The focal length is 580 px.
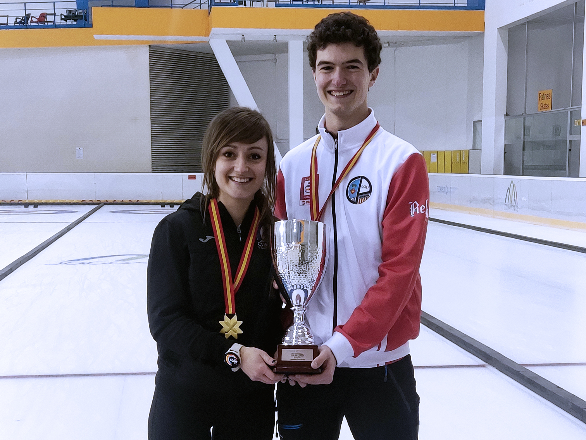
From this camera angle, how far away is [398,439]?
4.90 ft

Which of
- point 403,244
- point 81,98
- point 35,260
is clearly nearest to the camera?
point 403,244

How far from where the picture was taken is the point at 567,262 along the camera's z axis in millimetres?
6536

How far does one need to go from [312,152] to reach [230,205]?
27 cm

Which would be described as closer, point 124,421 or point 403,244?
point 403,244

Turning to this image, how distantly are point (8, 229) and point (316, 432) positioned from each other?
9.59 m

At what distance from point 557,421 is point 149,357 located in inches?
87.5

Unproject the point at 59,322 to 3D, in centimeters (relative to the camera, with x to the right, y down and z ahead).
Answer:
(-172, 75, 428)

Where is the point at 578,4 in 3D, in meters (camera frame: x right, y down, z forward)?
(6.34, -4.78, 12.78)

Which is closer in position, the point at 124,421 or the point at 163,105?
the point at 124,421

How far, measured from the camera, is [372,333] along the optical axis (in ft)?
4.46

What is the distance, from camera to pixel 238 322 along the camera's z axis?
1.46 m

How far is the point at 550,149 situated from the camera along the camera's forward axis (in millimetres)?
13566

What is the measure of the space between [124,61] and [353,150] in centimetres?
1748

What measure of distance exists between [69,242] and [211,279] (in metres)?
7.52

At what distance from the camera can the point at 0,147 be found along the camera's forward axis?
1775 centimetres

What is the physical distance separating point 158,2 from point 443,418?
20100 millimetres

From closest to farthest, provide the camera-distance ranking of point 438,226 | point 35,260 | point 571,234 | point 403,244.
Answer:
point 403,244 < point 35,260 < point 571,234 < point 438,226

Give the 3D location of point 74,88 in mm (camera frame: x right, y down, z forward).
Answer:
(-6612, -3992, 17662)

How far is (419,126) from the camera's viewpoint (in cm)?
1836

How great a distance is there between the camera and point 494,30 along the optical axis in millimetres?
15177

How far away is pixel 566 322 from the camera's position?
165 inches

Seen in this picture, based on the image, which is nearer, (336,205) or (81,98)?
(336,205)
